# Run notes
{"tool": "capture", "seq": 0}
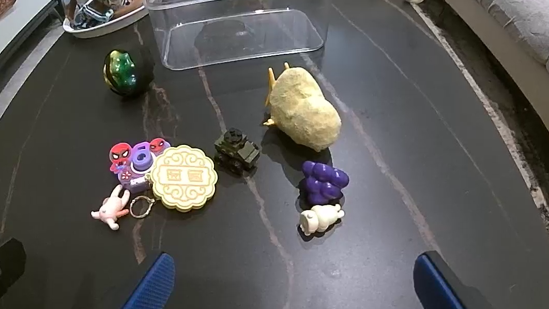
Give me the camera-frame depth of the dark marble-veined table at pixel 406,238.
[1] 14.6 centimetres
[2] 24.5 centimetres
2
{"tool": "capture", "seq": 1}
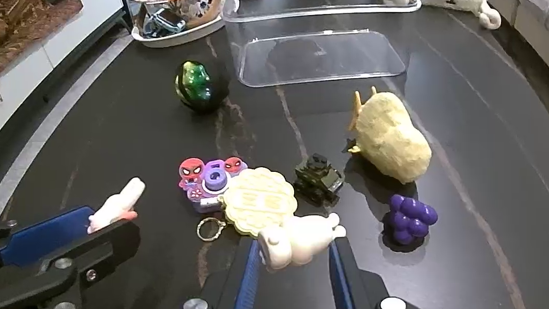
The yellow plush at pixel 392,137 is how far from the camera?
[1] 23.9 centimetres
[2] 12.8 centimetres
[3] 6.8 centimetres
1
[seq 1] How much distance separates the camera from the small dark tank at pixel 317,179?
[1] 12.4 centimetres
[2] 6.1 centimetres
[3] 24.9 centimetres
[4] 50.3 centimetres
3
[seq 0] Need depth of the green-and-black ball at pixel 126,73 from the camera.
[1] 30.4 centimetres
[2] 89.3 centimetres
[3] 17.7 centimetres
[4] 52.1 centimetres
1
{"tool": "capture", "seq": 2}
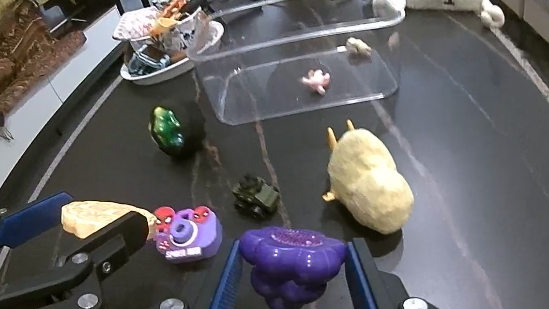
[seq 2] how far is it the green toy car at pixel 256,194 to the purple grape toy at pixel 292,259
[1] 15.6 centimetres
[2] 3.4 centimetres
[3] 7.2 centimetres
1
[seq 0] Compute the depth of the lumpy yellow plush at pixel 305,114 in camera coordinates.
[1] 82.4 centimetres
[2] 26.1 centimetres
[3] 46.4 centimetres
2
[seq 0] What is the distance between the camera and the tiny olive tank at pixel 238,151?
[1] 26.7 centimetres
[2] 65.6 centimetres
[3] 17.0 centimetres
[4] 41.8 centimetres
1
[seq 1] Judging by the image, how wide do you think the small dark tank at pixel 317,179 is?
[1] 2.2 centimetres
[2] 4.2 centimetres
2
